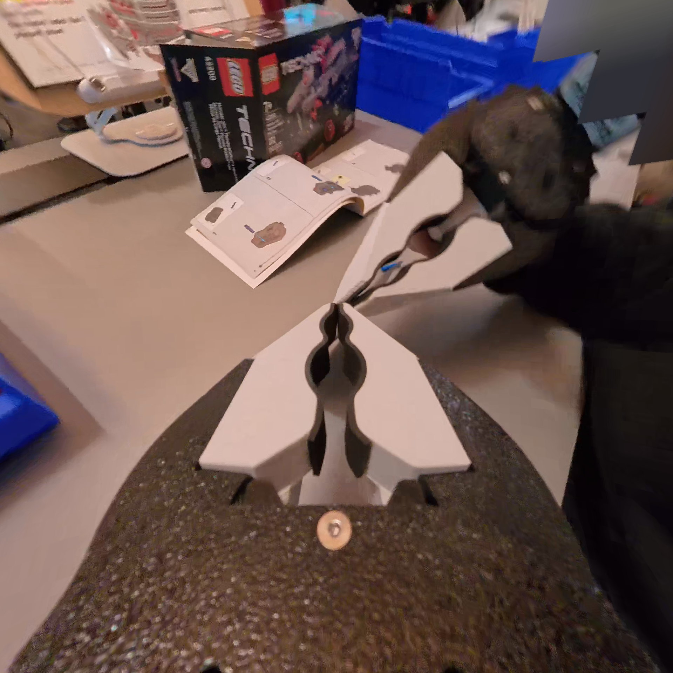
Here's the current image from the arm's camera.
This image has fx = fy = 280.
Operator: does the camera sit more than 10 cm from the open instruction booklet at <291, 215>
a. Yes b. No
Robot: a
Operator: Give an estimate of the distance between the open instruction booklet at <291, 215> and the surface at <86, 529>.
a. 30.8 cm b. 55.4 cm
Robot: a
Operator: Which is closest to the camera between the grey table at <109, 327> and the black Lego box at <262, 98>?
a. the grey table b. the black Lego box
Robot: a
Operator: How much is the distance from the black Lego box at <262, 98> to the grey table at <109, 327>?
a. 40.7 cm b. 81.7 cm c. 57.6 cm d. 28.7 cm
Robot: d
